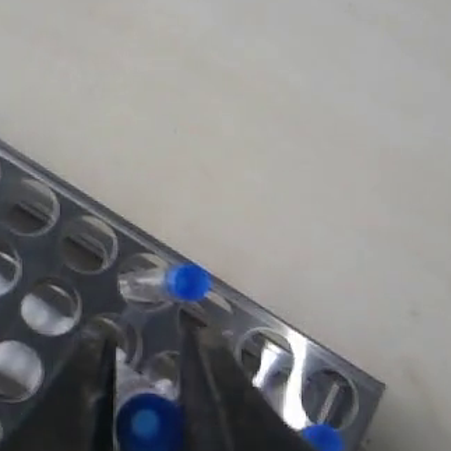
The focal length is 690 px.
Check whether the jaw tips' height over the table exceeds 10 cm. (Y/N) Y
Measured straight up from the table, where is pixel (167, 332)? 8.2 cm
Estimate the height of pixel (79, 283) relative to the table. 8.2 cm
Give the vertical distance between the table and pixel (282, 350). 8.3 cm
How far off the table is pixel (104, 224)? 8.3 cm
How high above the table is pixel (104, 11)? 0.0 cm
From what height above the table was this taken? 33.6 cm
